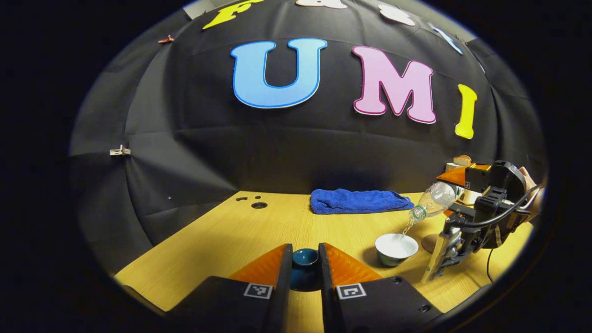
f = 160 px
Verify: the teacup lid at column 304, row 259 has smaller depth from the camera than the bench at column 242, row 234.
Yep.
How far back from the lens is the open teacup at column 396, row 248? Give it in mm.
206mm.
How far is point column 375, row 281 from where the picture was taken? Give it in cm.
5.9cm.
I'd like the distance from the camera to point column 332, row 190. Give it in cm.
59.4cm.
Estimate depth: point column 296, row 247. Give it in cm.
28.2cm.
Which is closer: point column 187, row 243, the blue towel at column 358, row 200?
Point column 187, row 243.
